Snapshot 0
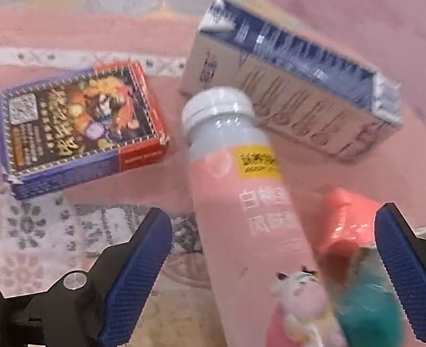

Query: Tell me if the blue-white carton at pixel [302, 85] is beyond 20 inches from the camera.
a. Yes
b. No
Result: b. No
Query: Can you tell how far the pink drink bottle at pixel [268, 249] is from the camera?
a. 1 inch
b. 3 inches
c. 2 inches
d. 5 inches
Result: d. 5 inches
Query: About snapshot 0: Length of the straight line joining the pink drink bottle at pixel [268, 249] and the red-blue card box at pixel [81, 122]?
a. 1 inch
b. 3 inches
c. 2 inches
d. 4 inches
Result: d. 4 inches
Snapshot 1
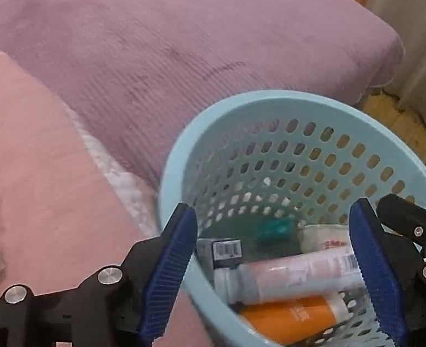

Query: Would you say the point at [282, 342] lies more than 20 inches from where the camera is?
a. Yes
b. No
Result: b. No
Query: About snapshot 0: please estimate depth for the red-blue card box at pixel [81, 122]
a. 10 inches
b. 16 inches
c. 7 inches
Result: c. 7 inches
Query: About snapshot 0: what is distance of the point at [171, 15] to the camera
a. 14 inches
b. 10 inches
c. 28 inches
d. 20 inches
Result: b. 10 inches
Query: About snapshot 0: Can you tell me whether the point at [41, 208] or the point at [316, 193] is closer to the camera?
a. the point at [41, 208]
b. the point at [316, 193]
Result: a. the point at [41, 208]
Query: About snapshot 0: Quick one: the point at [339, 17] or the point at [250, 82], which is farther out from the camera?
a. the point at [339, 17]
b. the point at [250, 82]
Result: a. the point at [339, 17]
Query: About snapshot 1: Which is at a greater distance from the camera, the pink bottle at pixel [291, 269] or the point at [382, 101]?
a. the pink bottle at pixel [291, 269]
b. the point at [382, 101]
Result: b. the point at [382, 101]
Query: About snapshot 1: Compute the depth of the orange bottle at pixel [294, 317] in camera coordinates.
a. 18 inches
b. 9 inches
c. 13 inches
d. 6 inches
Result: c. 13 inches
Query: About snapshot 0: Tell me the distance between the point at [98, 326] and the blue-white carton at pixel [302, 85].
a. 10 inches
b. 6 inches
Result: b. 6 inches
